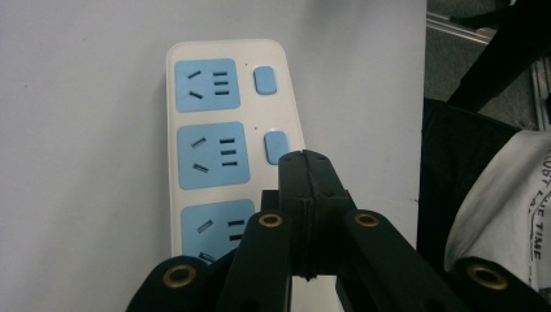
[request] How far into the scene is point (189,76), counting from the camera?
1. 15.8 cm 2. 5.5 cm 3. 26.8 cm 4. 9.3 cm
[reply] 1
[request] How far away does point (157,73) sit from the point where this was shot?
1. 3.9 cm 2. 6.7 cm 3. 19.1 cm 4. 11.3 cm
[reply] 3
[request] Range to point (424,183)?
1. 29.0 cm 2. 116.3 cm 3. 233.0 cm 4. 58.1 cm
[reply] 1
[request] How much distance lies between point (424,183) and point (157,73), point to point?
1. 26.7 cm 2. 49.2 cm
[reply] 1
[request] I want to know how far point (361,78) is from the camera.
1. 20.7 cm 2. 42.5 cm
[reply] 1
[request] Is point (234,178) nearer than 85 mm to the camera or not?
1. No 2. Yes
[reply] 1
